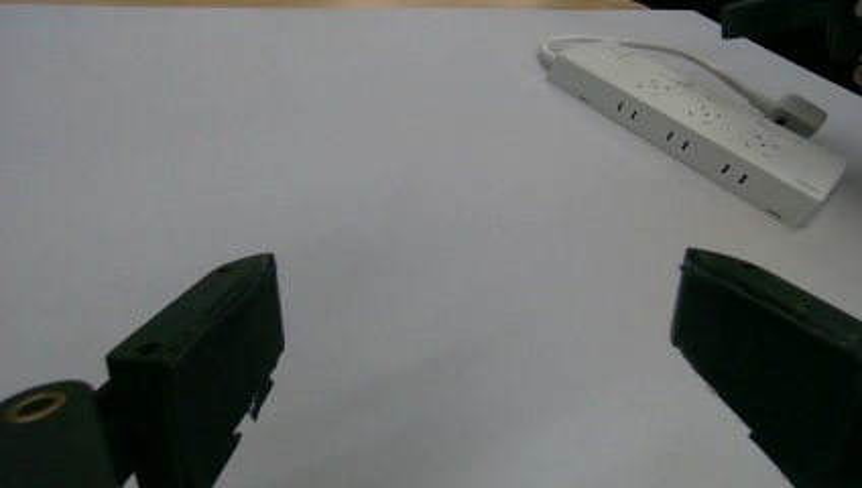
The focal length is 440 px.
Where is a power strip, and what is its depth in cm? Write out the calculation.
Location: (743, 151)
Edges: (562, 53), (824, 196)
Size in the image = √((824 - 562)² + (196 - 53)²) = 298 px
Real size ≈ 20.7 cm
Distance from the camera = focal length × real size / size in the image = 440 × 20.7 / 298 = 30.6 cm
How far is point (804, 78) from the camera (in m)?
0.506
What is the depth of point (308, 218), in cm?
21.6
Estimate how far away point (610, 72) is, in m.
0.350
